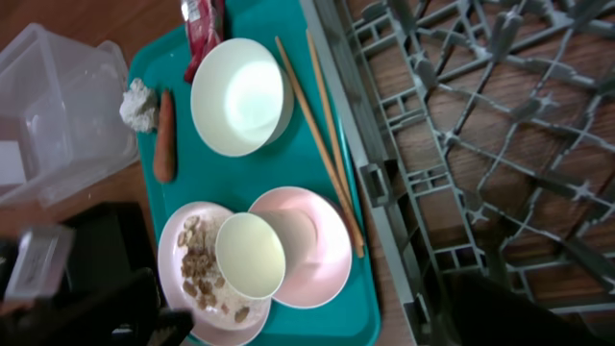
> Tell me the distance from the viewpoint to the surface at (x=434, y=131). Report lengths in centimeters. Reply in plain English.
The distance between the lens and the surface at (x=434, y=131) is 27.0cm.
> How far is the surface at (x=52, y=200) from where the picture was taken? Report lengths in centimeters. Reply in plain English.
The camera is separated from the surface at (x=52, y=200) by 57.7cm.
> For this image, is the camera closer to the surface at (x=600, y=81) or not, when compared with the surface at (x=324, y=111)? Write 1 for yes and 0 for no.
1
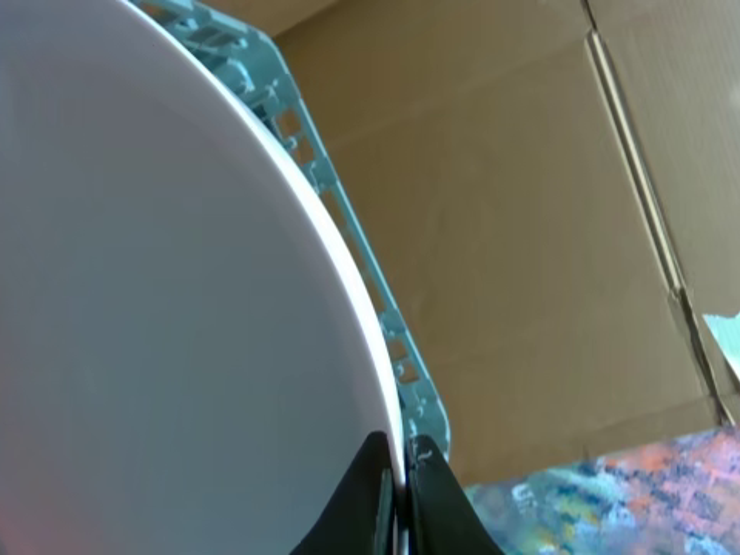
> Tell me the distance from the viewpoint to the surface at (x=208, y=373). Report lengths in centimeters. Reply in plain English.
The distance between the lens and the surface at (x=208, y=373) is 11.7cm.
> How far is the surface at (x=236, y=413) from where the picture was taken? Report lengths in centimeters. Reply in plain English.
The camera is separated from the surface at (x=236, y=413) by 11.6cm.
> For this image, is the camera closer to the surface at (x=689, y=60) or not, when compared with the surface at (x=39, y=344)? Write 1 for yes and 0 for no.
0
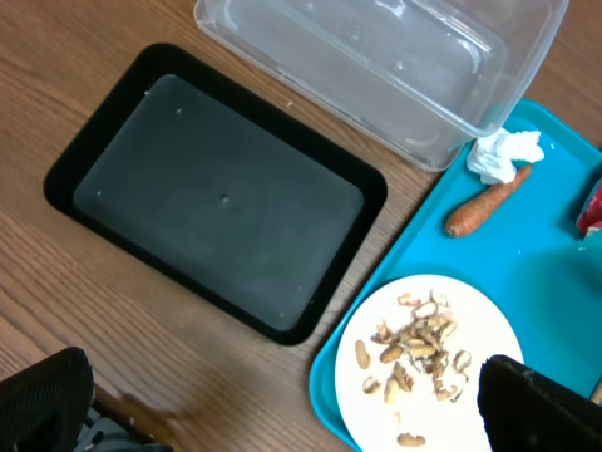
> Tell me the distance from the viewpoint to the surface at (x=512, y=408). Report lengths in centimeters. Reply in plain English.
The distance between the lens and the surface at (x=512, y=408) is 8.4cm.
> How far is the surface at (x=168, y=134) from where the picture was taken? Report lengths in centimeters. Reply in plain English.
The camera is separated from the surface at (x=168, y=134) by 39.9cm.
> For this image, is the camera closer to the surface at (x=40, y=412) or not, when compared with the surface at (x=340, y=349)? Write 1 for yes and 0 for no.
1
